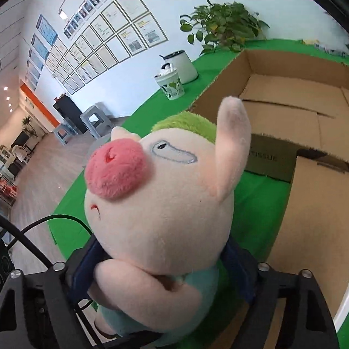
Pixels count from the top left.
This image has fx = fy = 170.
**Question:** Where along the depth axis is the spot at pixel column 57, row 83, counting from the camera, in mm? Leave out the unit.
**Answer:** 2392

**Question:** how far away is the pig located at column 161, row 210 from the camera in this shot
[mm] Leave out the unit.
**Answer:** 71

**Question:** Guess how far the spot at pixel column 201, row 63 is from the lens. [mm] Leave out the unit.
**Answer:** 643

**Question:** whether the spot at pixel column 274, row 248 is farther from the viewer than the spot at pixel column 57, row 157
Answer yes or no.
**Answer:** no

